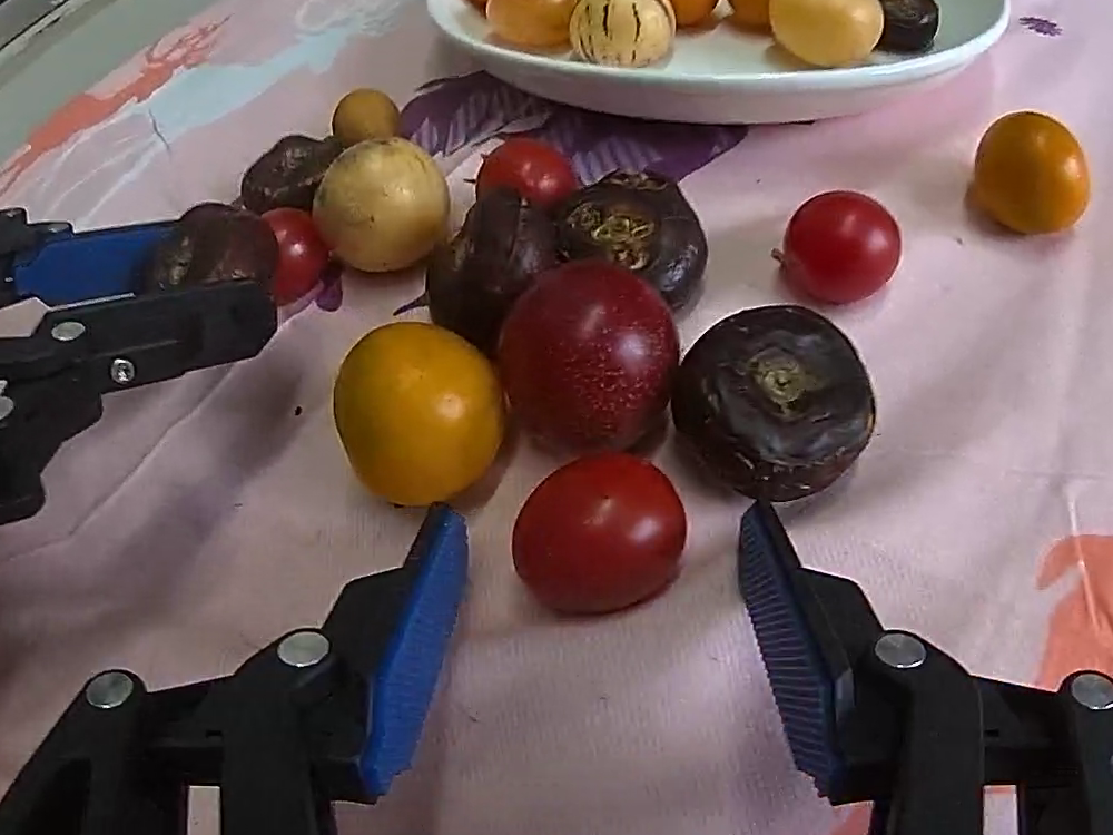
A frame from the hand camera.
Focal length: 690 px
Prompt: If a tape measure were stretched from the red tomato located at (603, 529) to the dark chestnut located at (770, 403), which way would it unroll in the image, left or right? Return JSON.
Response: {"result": "right"}

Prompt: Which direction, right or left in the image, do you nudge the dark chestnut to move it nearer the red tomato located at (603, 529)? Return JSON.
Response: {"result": "left"}

